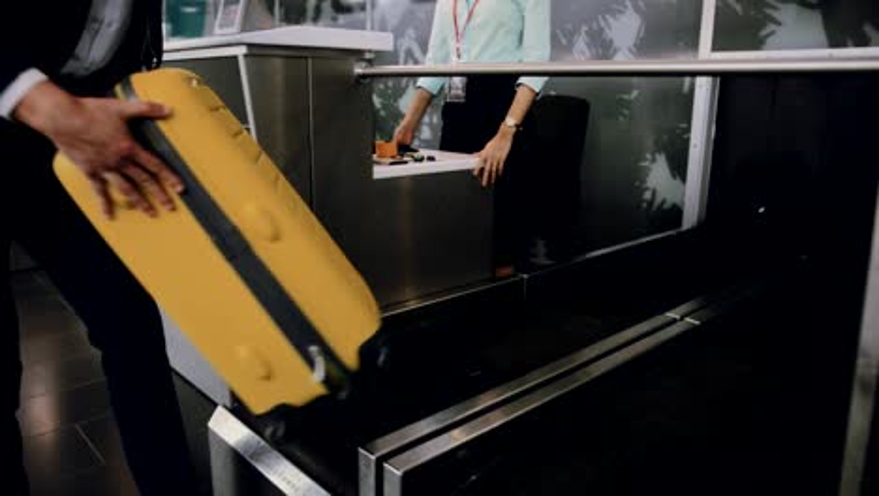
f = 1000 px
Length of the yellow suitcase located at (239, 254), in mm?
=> 620 mm
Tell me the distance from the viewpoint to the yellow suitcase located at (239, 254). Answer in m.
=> 1.633 m
